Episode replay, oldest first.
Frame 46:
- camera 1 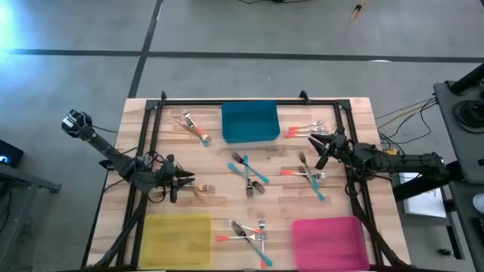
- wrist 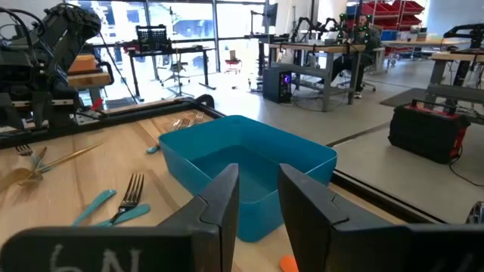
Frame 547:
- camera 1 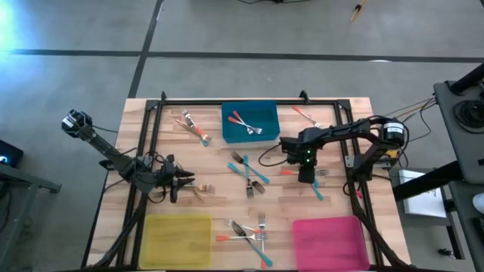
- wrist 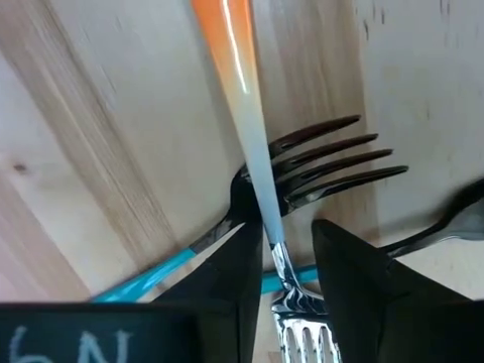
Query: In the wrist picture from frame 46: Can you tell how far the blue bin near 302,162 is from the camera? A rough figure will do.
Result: About 0.4 m
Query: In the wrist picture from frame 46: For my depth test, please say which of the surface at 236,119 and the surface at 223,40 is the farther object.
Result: The surface at 223,40
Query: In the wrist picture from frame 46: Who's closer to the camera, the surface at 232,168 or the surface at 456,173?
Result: The surface at 232,168
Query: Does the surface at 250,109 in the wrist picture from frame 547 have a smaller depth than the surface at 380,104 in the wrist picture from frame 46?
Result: Yes
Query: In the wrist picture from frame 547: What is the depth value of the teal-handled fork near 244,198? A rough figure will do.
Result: About 0.1 m
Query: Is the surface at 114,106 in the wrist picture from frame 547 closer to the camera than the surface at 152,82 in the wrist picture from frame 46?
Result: Yes
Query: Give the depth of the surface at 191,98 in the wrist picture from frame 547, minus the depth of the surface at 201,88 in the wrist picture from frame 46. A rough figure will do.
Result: -4.2 m
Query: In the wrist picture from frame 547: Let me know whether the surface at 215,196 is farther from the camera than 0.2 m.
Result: No
